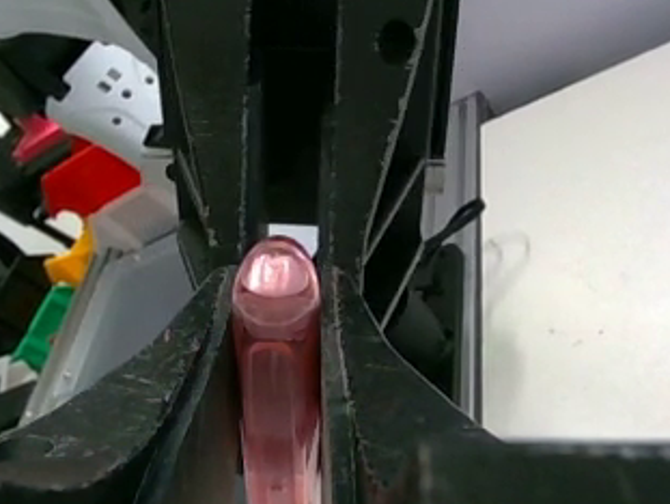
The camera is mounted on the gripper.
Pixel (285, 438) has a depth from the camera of 13.3 centimetres.
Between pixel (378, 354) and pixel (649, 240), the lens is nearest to pixel (378, 354).
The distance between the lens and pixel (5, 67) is 49.6 centimetres.
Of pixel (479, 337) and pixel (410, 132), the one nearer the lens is pixel (410, 132).
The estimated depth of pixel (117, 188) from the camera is 99.8 centimetres.
